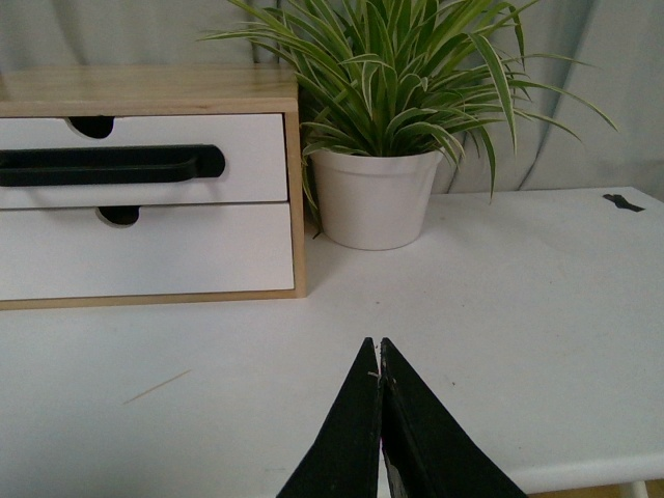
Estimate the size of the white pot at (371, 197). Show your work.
True span ≈ 14.0 cm
Edge pixels: (319, 200), (427, 200)
Span in the image = 427 - 319 = 108 px
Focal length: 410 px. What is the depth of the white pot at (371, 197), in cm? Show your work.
Distance = focal length * true span / span in the image = 410 * 14.0 / 108 = 53.1 cm
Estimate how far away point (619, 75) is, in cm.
61.2
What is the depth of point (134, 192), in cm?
37.1
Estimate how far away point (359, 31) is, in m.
0.475
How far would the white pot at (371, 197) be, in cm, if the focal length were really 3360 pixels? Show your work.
Distance = focal length * true span / span in the image = 3360 * 14.0 / 108 = 435.6 cm
